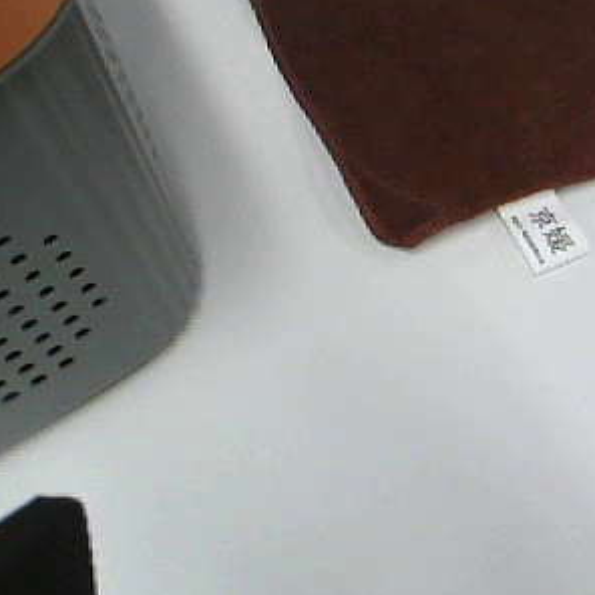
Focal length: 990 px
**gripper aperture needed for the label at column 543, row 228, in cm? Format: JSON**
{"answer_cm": 2.4}

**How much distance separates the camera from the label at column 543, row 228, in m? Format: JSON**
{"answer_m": 0.399}

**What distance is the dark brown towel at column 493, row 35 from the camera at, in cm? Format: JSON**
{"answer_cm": 45.1}

